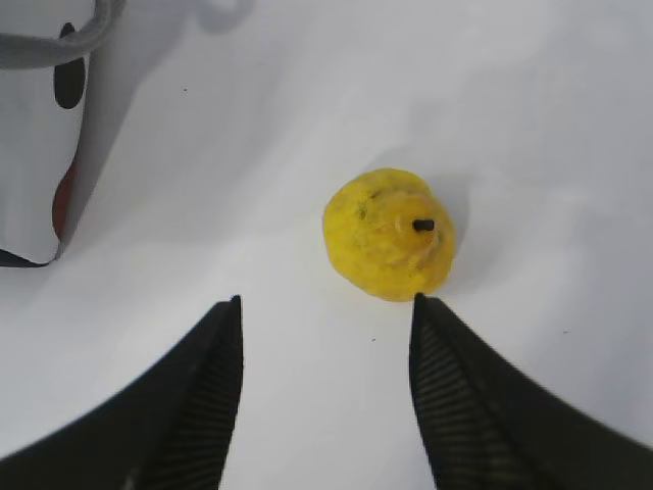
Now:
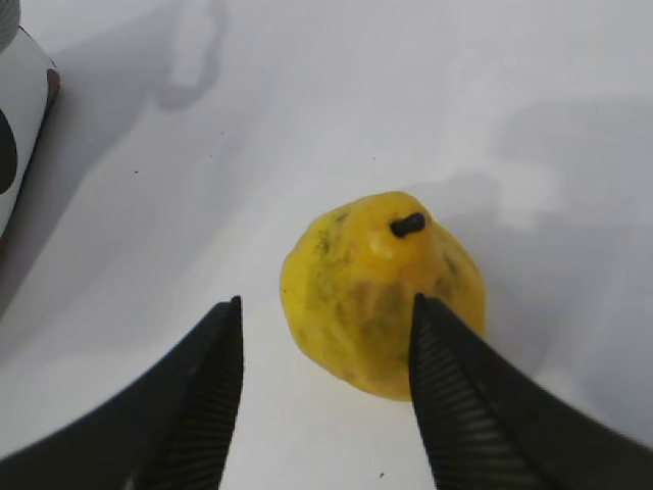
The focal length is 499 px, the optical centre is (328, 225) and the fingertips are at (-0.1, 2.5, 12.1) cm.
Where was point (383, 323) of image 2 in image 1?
[395, 267]
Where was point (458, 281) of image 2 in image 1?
[441, 244]
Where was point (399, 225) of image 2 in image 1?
[418, 224]
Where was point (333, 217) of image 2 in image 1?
[369, 193]
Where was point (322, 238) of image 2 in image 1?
[361, 207]
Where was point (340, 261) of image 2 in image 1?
[373, 229]
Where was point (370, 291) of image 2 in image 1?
[391, 252]
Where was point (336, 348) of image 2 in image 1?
[360, 273]
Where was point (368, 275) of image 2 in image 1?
[393, 245]
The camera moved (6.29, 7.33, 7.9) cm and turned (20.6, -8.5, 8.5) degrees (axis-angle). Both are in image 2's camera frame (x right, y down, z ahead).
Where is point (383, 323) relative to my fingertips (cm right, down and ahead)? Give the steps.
Match in image 1: (395, 267)
Lens distortion: small
With the camera's turn undone = (395, 267) rotated by (-20.6, 8.5, -8.5) degrees = (505, 448)
Shift in y = 448 − 323 = 125 px
Pixels from centre = 448 − 225 = 223 px
Depth = (focal length × move down − pixels from centre × move ahead) / shift = (499 × 7.33 − 223 × 7.9) / 125 = (3657.67 − 1761.7) / 125 = 1895.97 / 125 = 15.2 cm
Right of the camera = (x − centre x) × depth / focal length = (383 − 328) × 15.2 / 499 = 1.7 cm
Down from the camera = (y − centre y) × depth / focal length = (323 − 225) × 15.2 / 499 = 3.0 cm
Offset = (right, down, depth) − fingertips = (1.7, 3.0, 15.2) − (-0.1, 2.5, 12.1) = (1.8, 0.5, 3.1) cm
Is that point where the fingertips would close? no
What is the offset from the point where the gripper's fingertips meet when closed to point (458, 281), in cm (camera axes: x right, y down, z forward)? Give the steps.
Match in image 1: (441, 244)
Lens distortion: small
With the camera's turn undone = (441, 244) rotated by (-20.6, 8.5, -8.5) degrees = (552, 414)
Shift in y = 414 − 281 = 133 px
Pixels from centre = 414 − 225 = 189 px
Depth = (focal length × move down − pixels from centre × move ahead) / shift = (499 × 7.33 − 189 × 7.9) / 133 = (3657.67 − 1493.1) / 133 = 2164.57 / 133 = 16.3 cm
Right of the camera = (x − centre x) × depth / focal length = (458 − 328) × 16.3 / 499 = 4.2 cm
Down from the camera = (y − centre y) × depth / focal length = (281 − 225) × 16.3 / 499 = 1.8 cm
Offset = (right, down, depth) − fingertips = (4.2, 1.8, 16.3) − (-0.1, 2.5, 12.1) = (4.3, -0.7, 4.2) cm
Is that point where the fingertips would close? no
